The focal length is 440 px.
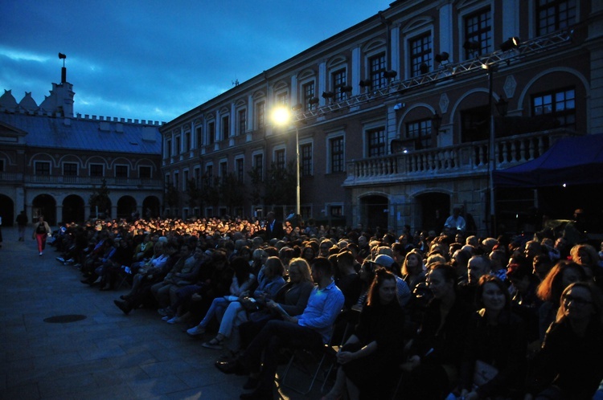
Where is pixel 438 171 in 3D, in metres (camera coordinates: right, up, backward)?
(5.01, 1.04, -15.98)

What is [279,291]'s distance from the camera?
633 cm

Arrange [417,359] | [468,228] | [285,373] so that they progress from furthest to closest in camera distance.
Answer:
[468,228]
[285,373]
[417,359]

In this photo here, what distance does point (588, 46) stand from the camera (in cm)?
1398

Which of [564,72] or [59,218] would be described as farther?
[59,218]

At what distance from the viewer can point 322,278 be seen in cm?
538

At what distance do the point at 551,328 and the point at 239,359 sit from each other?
3381mm

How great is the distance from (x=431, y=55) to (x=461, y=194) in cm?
768

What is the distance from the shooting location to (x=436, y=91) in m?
19.2

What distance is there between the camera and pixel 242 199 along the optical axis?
33.0 meters

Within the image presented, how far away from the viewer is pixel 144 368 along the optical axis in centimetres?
579

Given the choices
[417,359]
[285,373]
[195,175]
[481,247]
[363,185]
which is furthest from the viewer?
[195,175]

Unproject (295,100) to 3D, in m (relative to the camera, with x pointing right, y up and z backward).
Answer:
(-0.39, 6.45, -28.17)

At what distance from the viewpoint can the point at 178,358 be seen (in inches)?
244

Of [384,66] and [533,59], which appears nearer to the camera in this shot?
[533,59]

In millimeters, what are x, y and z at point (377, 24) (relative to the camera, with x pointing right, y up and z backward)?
(3830, 8856, -22047)

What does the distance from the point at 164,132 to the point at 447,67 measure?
40711 millimetres

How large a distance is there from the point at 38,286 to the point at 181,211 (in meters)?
33.4

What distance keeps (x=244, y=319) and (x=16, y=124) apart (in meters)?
55.0

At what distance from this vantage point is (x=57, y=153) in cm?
4950

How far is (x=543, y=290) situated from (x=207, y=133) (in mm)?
37907

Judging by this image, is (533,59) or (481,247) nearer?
(481,247)

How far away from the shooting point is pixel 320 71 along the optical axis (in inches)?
1027
